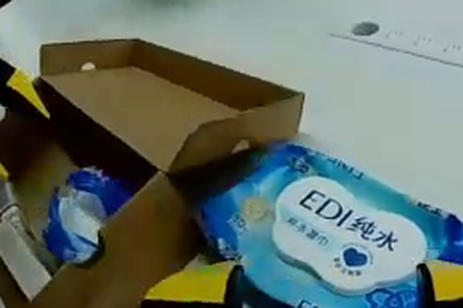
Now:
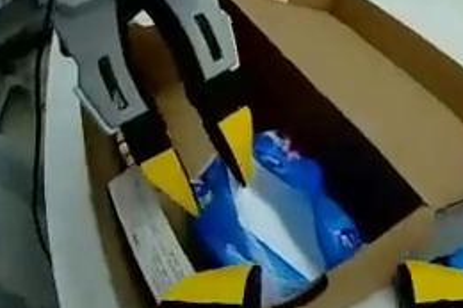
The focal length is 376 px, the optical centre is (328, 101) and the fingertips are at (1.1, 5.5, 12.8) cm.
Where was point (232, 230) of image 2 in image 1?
[62, 235]
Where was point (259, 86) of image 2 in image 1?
[74, 137]
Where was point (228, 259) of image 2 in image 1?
[65, 256]
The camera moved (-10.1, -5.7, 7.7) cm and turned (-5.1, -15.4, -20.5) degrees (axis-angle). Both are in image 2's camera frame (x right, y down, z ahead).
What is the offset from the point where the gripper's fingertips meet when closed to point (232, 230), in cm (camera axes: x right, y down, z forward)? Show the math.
In image 1: (62, 235)
Lens distortion: large, but it has little effect on this depth
With the camera's turn undone = (62, 235) rotated by (5.1, 15.4, 20.5) degrees = (175, 114)
Disparity in y = 114 - 230 = -116 px
Pixels from centre = 114 - 101 = 13 px
Depth = (focal length * move down - pixels from centre * move ahead) / disparity = (376 * (-5.7) - 13 * 7.7) / (-116) = (-2143.2 - 100.1) / (-116) = -2243.3 / (-116) = 19.3 cm
Right of the camera ≈ -5.2 cm
Down from the camera ≈ 7.1 cm
Offset = (right, down, depth) - fingertips = (-5.2, 7.1, 19.3) - (1.1, 5.5, 12.8) = (-6.3, 1.6, 6.5) cm
Would the fingertips close on that exact spot? no
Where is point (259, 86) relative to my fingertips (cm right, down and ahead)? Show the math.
In image 1: (74, 137)
Lens distortion: too large to triangulate
Estimated depth ≈ 32.0 cm
Right of the camera = (x - centre x) * depth / focal length = (259 - 328) * 32.0 / 376 = -5.9 cm
Down from the camera = (y - centre y) * depth / focal length = (86 - 101) * 32.0 / 376 = -1.3 cm
Offset = (right, down, depth) - fingertips = (-5.9, -1.3, 32.0) - (1.1, 5.5, 12.8) = (-7.0, -6.8, 19.2) cm
Would the fingertips close on that exact spot? no
